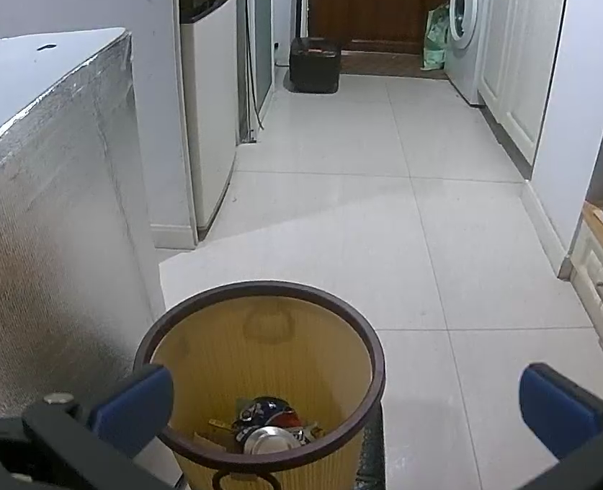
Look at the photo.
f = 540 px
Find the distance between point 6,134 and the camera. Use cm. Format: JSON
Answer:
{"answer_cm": 40.3}
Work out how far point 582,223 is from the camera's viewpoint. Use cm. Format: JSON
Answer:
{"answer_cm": 131.8}
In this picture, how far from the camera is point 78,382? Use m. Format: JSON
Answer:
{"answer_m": 0.557}
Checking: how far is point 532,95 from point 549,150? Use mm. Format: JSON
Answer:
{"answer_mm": 298}
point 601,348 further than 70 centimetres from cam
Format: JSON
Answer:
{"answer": true}
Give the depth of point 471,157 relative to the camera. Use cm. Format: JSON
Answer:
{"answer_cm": 207.6}
